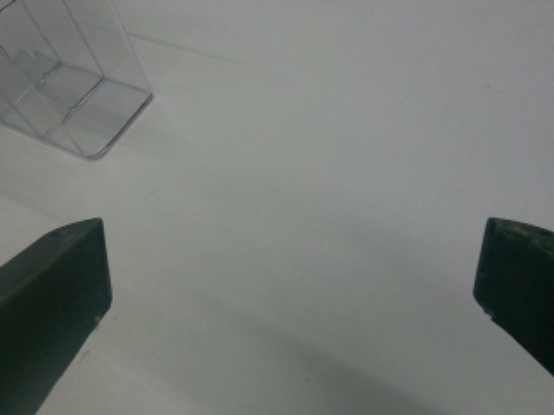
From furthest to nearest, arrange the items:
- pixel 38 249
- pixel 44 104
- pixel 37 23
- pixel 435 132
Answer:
1. pixel 435 132
2. pixel 44 104
3. pixel 37 23
4. pixel 38 249

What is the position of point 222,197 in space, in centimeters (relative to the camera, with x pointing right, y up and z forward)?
(-2.8, 0.5, 18.7)

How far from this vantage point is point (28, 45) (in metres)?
0.149

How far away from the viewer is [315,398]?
5.52 inches

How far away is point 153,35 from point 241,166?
0.137 m

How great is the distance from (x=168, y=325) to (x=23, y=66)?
0.125m

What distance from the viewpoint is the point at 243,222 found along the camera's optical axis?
7.08 inches

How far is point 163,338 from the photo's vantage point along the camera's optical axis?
0.154m

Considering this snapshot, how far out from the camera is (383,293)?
6.26 inches

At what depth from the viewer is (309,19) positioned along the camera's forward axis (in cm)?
25.5

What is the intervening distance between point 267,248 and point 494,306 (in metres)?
0.101

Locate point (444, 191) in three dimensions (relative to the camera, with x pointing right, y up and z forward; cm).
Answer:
(7.8, 0.8, 18.2)

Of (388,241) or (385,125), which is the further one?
(385,125)

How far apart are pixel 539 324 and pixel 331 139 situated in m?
0.142

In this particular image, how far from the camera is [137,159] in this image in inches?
8.00

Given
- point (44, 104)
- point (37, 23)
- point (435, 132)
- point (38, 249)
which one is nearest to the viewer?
point (38, 249)

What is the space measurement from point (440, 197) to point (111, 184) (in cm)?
16.6

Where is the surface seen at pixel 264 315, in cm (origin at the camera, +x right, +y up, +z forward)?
(-0.6, -4.5, 15.7)

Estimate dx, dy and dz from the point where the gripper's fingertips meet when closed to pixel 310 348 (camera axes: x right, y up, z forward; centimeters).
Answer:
(1.1, -4.9, 3.7)

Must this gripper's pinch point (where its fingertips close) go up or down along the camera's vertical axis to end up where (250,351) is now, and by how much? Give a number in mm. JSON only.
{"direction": "down", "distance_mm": 51}

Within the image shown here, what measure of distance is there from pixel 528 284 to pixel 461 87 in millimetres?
170

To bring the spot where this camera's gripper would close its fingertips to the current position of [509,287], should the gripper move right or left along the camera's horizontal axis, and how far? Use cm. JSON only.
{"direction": "right", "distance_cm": 4.6}

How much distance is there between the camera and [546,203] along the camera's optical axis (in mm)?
175

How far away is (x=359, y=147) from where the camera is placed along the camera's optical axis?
198 mm

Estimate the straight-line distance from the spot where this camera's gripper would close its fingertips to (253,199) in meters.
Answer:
0.075

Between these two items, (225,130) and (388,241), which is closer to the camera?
(388,241)

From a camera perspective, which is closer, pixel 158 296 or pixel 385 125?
pixel 158 296
